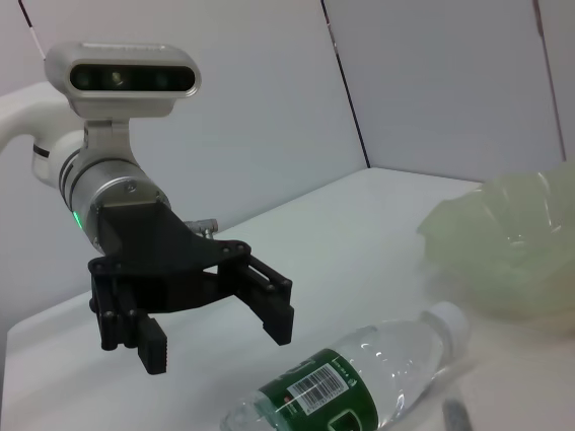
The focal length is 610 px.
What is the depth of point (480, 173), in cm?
76.1
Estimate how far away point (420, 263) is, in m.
0.615
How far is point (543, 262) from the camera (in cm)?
52.5
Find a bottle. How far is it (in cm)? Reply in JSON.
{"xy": [324, 408], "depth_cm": 35.7}
